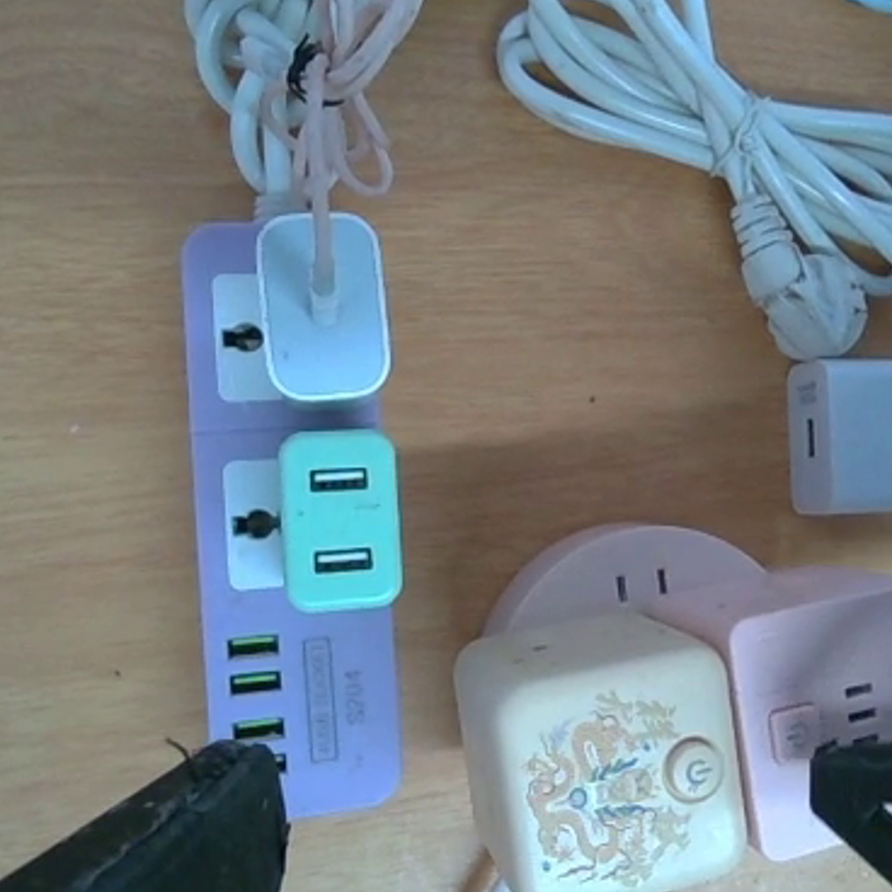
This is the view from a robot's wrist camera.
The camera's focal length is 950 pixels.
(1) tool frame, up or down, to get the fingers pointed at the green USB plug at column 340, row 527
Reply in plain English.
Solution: In the tool frame, pointing straight at the green USB plug at column 340, row 527 requires the gripper to move down.
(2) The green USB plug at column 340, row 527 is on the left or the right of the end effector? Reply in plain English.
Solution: It's left for the green USB plug at column 340, row 527.
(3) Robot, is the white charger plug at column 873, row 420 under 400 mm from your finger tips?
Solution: yes
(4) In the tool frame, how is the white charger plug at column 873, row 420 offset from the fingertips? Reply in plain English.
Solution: The gripper should go 87 mm right, 49 mm down and 209 mm forward.
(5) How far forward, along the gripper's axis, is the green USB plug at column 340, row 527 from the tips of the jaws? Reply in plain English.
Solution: Close to 111 mm.
